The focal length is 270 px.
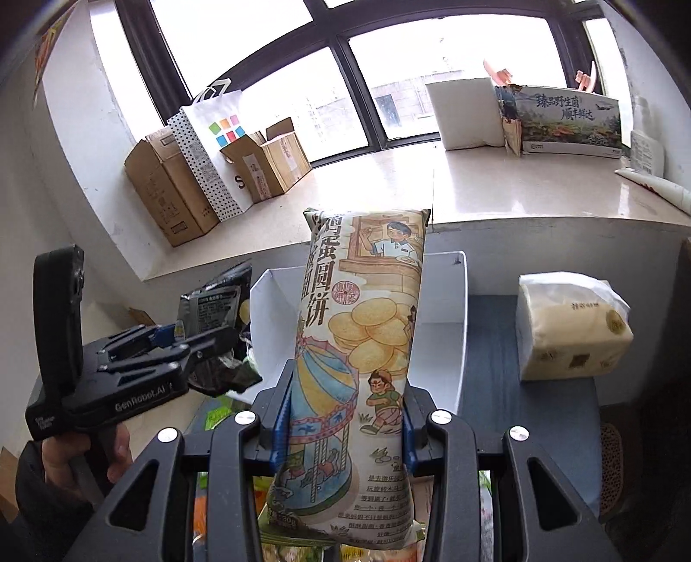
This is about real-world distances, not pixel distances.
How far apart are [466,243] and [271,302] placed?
0.978ft

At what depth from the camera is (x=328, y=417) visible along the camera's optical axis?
0.083m

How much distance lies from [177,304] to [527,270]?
35.19 inches

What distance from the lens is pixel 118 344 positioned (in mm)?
156

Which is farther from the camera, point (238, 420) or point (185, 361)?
point (185, 361)

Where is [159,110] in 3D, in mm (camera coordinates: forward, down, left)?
(715, -814, 779)

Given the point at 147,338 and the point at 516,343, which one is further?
the point at 516,343

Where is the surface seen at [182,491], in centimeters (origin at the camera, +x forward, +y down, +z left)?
(5.0, 5.4, 4.5)

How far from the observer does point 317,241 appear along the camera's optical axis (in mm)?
115

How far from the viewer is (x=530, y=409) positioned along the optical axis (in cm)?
21.8

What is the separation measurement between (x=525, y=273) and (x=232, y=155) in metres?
0.769

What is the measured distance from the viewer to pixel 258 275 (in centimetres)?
49.2

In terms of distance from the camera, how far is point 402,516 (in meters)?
0.071

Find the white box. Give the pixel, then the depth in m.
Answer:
[449,312], 0.328 m

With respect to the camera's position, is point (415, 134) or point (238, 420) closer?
point (238, 420)

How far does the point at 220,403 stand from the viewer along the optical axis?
0.388m

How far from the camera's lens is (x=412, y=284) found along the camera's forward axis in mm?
98

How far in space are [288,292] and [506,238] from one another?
331mm

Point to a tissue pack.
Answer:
(570, 328)

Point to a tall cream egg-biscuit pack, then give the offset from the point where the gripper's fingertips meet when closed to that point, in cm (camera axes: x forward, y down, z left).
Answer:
(362, 345), offset (-3.8, -2.1, -0.7)
